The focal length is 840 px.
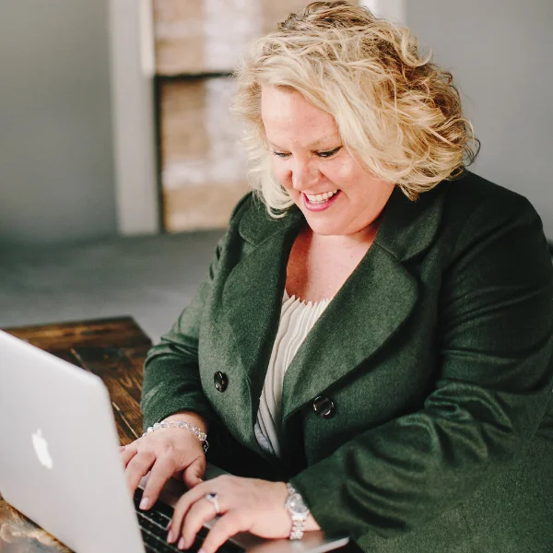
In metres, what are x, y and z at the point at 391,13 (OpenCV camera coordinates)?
(0.67, -1.55, 4.95)

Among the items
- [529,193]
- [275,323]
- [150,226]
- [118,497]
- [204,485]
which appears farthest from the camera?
[150,226]

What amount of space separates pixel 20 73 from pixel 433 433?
4.77 metres

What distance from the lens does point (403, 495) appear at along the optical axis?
121cm

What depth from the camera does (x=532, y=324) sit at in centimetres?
127

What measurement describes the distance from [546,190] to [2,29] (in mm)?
3459

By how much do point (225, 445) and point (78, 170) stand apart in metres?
4.35

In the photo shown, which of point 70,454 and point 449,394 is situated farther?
point 449,394

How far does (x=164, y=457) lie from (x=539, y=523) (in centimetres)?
64

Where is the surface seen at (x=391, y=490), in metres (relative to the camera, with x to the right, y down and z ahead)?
(0.16, 0.31, 1.21)

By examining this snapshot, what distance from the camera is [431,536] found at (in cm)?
135

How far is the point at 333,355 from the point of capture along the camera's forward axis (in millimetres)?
1391

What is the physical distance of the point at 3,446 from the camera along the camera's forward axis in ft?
3.89

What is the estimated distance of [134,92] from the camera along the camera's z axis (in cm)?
561

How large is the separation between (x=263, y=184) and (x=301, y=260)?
179 mm

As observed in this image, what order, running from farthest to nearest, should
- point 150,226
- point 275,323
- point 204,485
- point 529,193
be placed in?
point 150,226, point 529,193, point 275,323, point 204,485

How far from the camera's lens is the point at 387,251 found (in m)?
1.42

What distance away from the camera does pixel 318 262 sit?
5.33 feet

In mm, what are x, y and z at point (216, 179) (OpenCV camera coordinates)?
(-431, -695, 6016)

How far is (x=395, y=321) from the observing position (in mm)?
1346

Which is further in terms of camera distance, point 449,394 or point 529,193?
point 529,193

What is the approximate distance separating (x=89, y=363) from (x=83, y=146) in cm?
351
